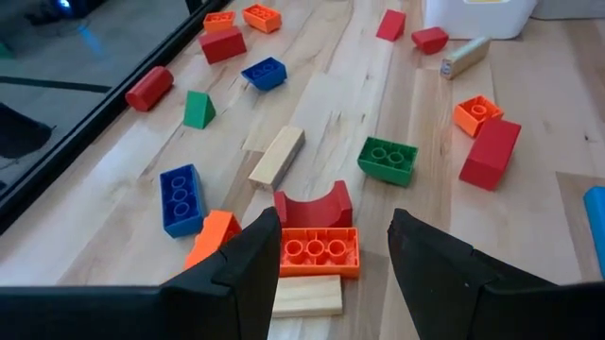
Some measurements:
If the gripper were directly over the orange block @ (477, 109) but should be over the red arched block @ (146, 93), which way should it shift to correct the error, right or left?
left
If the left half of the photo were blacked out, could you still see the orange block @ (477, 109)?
yes
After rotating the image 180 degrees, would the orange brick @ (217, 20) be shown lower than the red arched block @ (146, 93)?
yes
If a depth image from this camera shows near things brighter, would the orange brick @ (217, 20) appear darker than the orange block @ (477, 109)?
yes
